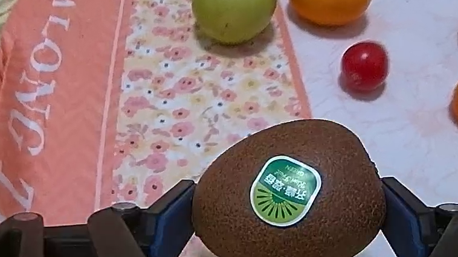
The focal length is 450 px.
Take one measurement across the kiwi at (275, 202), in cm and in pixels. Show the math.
True span ≈ 5.9 cm
Opposite edges: (193, 224), (379, 176)
Span in the image = √((379 - 193)² + (224 - 176)²) = 192 px
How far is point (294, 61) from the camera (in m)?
0.289
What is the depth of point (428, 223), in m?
0.109
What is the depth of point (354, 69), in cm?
26.3
